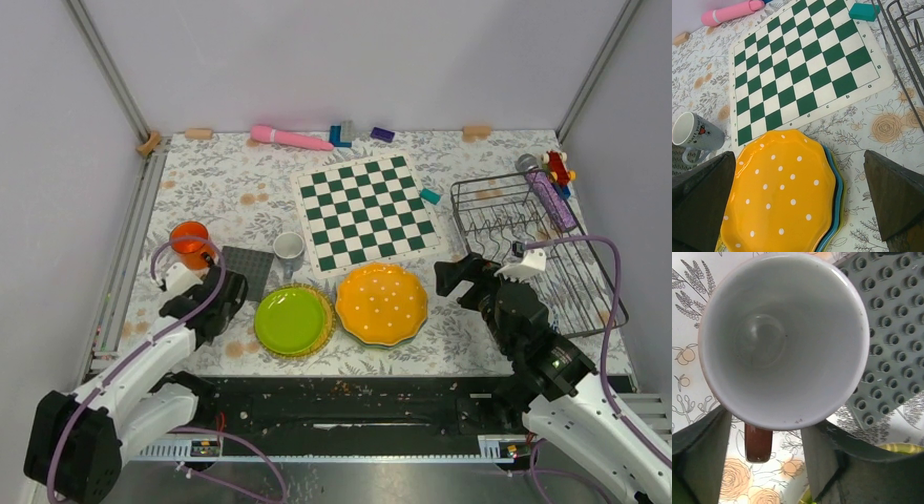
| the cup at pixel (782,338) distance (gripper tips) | 47 millimeters |
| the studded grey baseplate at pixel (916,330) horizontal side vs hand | right |
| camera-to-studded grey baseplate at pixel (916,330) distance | 181 millimeters |
